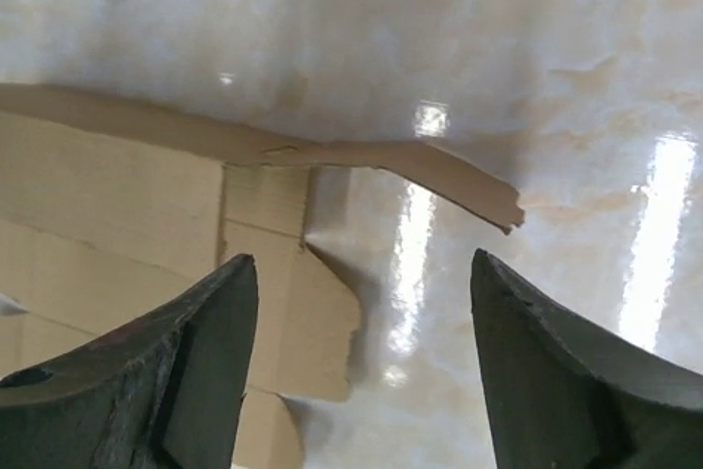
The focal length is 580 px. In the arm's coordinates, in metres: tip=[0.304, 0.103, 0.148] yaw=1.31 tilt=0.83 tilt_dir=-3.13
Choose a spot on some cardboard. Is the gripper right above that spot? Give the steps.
Cardboard: at (104, 202)
Going straight down, the gripper lands at: (448, 205)
Gap right in the picture ≈ -0.120 m
Gap up in the picture ≈ 0.006 m
Picture right, in the arm's axes = (cos(yaw), sin(yaw)) = (cos(1.31), sin(1.31)) = (0.258, 0.966)
Picture up, in the arm's axes = (-sin(yaw), cos(yaw)) = (-0.966, 0.258)
Move = gap right · picture right + gap up · picture up = -0.120 · (0.258, 0.966) + 0.006 · (-0.966, 0.258) = (-0.037, -0.114) m
Target = tip + move = (0.304, 0.103) + (-0.037, -0.114) = (0.267, -0.011) m
Distance to move = √((-0.037)² + (-0.114)²) = 0.120 m
Lined up (within 0.02 m)? 0.120 ≥ 0.02, so no
